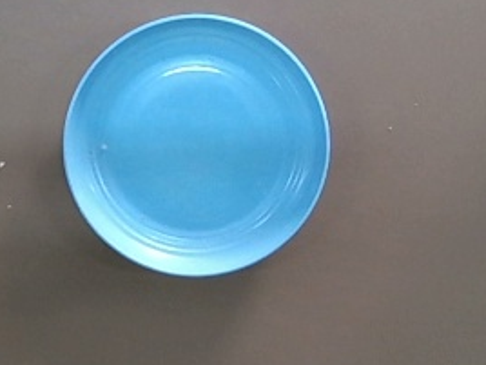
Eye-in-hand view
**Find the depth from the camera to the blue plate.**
53.9 cm

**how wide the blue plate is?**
19.8 cm

